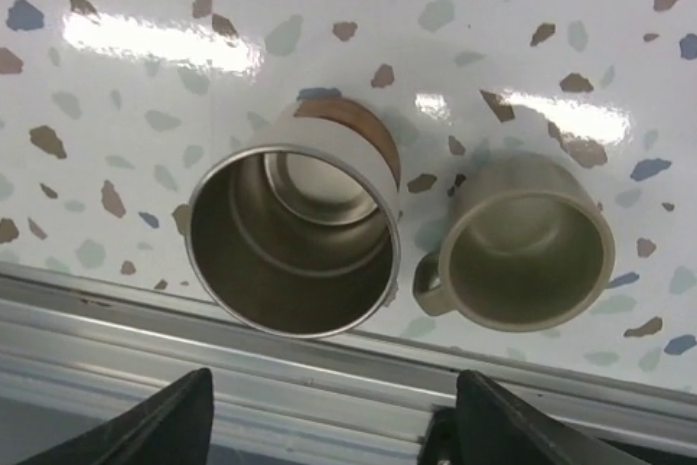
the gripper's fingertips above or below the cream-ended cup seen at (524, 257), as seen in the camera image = Below.
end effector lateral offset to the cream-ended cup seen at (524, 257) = 0.09 meters to the right.
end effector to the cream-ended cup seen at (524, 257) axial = 0.11 meters.
